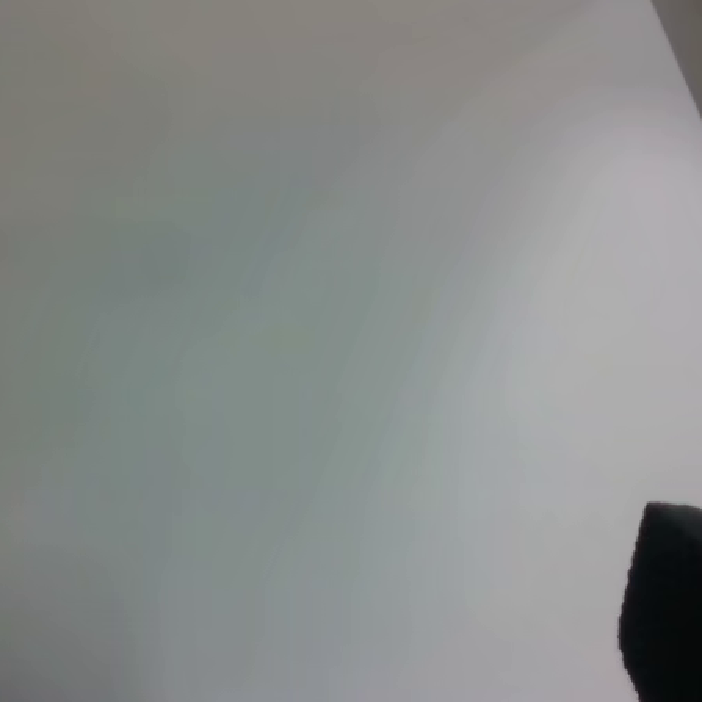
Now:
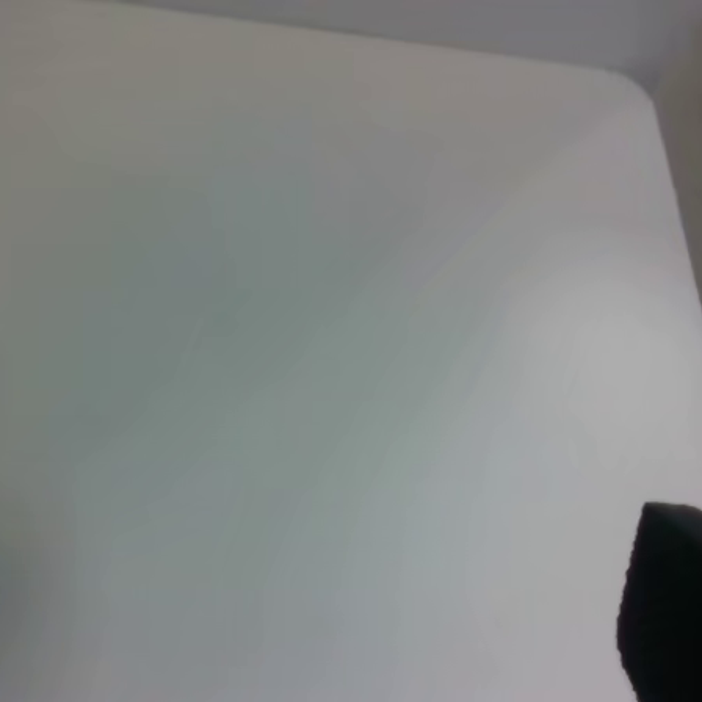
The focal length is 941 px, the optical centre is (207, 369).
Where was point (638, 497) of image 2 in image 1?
[661, 296]
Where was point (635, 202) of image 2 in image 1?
[631, 67]
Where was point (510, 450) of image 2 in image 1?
[534, 269]
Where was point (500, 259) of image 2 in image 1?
[508, 121]
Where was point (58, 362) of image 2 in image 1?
[109, 235]
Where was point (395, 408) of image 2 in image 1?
[422, 245]
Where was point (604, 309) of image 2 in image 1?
[611, 152]
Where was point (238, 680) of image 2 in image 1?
[298, 465]
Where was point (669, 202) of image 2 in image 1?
[664, 64]
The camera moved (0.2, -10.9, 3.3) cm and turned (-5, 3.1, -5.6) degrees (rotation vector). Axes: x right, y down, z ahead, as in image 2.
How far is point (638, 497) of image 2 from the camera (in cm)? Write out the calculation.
Same point in image 1: (661, 296)
Lens distortion: small
With the camera's turn undone = (661, 296) rotated by (5, -3.1, 5.6) degrees = (612, 257)
Disparity in y = 257 - 497 = -240 px
Pixels from centre = 257 - 369 = -112 px
Depth = (focal length × move down - pixels from centre × move ahead) / disparity = (941 × (-10.9) - (-112) × 3.3) / (-240) = (-10256.9 - (-369.6)) / (-240) = -9887.3 / (-240) = 41.2 cm
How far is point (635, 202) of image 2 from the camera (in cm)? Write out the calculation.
Same point in image 1: (631, 67)
Lens distortion: small
With the camera's turn undone = (631, 67) rotated by (5, -3.1, 5.6) degrees = (614, 23)
Disparity in y = 23 - 202 = -179 px
Pixels from centre = 23 - 369 = -346 px
Depth = (focal length × move down - pixels from centre × move ahead) / disparity = (941 × (-10.9) - (-346) × 3.3) / (-179) = (-10256.9 - (-1141.8)) / (-179) = -9115.1 / (-179) = 50.9 cm
